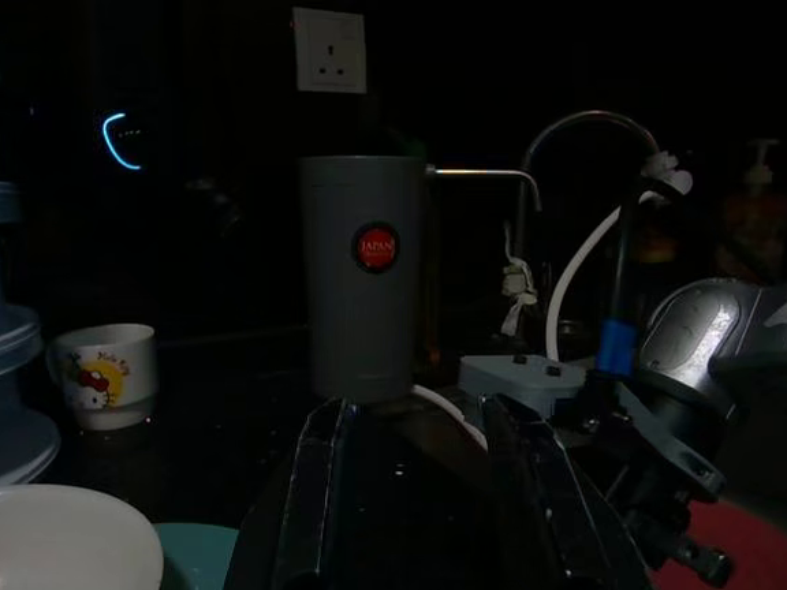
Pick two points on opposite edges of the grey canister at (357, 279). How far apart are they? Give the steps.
True size ~ 11.0 cm
Edges: (308, 279), (417, 279)
Size in pixels = 417 - 308 = 109 px
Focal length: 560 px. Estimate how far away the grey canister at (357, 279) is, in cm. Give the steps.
Depth = focal length * true size / size in pixels = 560 * 11.0 / 109 = 56.5 cm
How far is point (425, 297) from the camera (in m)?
0.647
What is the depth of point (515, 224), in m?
0.717
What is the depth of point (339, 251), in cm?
53.5
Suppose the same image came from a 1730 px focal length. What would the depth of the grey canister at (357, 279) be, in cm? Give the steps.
Depth = focal length * true size / size in pixels = 1730 * 11.0 / 109 = 174.6 cm
